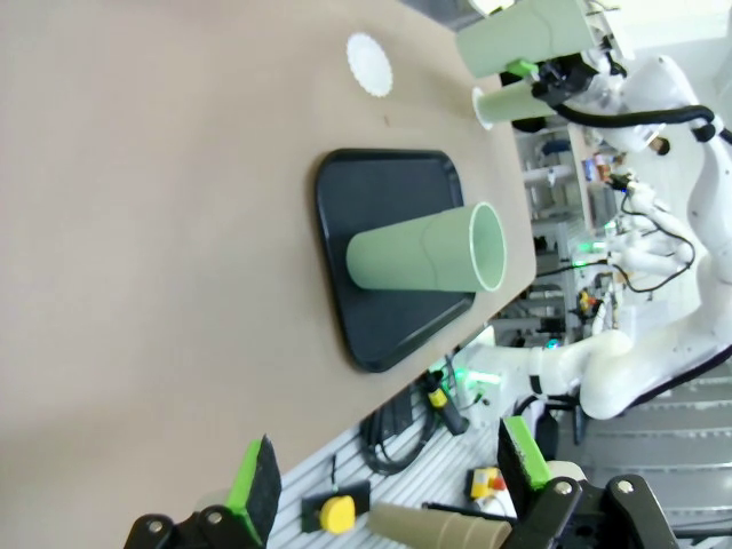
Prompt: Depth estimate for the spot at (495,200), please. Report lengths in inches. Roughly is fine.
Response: about 33 inches

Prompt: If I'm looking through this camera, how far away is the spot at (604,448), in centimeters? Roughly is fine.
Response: about 339 centimeters

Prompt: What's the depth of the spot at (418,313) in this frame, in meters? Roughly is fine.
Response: about 0.57 meters

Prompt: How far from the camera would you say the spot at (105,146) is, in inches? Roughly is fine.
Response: about 10 inches

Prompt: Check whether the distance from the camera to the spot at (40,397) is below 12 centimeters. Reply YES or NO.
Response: NO

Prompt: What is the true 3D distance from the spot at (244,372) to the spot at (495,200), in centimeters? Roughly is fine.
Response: about 66 centimeters

